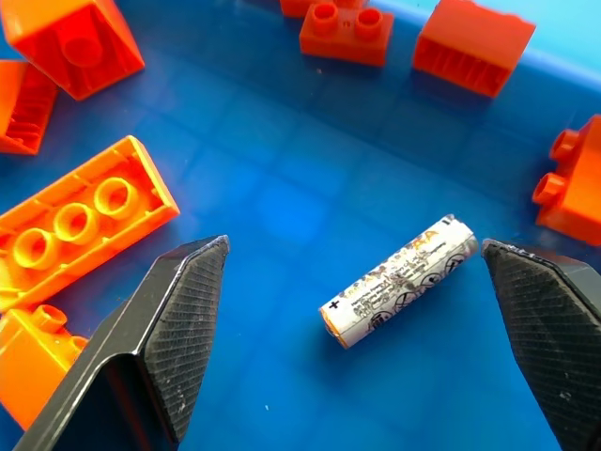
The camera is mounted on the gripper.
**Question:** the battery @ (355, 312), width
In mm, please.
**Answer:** 13 millimeters

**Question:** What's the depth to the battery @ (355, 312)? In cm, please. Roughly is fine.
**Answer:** 10 centimeters

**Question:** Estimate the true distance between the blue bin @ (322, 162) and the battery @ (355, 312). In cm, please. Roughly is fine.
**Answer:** 5 centimeters

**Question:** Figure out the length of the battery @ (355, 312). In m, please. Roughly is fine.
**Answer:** 0.05 meters

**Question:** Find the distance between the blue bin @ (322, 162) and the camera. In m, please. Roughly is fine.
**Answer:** 0.13 meters

